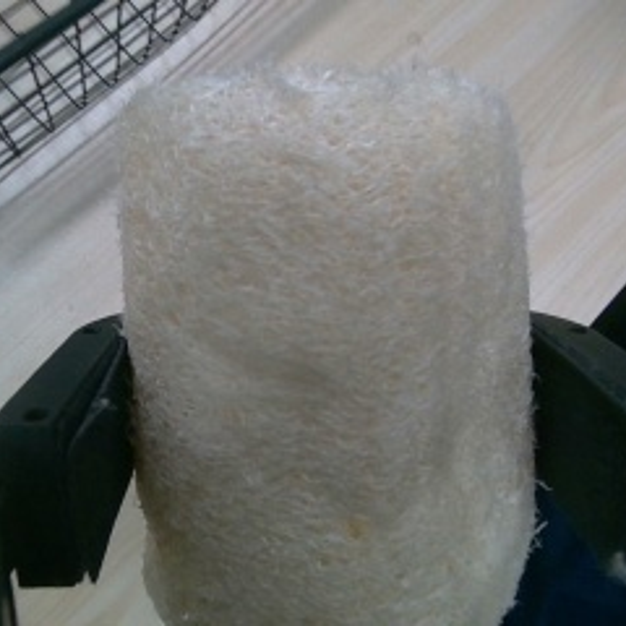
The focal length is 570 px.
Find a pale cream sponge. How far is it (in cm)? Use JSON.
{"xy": [324, 267], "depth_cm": 6.7}
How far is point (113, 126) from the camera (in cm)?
19.9
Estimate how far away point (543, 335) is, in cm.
8.8
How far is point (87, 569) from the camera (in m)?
0.07
